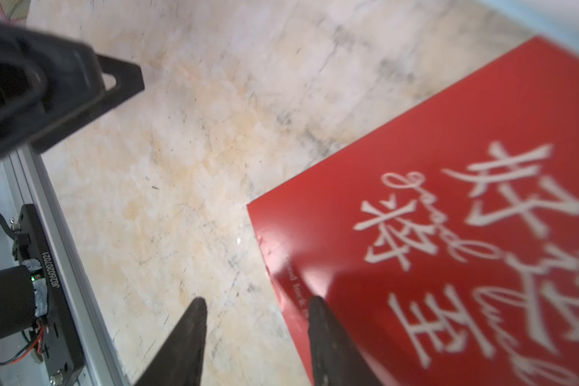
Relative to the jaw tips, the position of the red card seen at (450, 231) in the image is higher.
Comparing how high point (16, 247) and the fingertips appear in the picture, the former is higher.
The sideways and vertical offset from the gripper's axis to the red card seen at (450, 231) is 62 millimetres right and 36 millimetres up.
